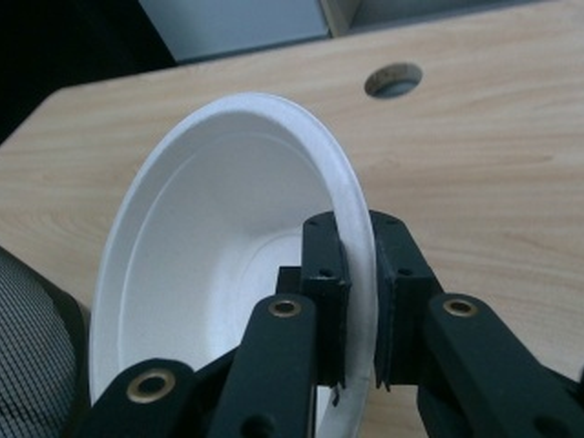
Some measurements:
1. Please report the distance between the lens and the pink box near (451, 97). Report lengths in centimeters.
Not in this picture
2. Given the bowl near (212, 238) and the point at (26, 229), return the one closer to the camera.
The bowl near (212, 238)
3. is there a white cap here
No
